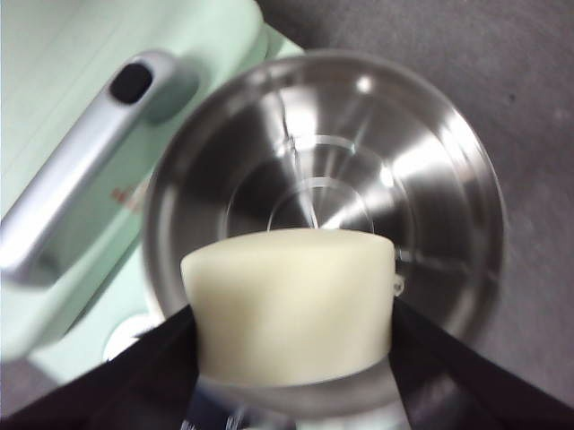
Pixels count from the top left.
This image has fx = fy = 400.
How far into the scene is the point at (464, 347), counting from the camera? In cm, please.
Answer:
9.0
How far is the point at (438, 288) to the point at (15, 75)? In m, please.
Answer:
0.259
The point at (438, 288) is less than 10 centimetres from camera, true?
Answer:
no
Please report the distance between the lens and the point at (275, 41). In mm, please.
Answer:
254
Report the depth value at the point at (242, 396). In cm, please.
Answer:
17.1
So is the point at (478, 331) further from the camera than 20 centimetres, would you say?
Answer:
no
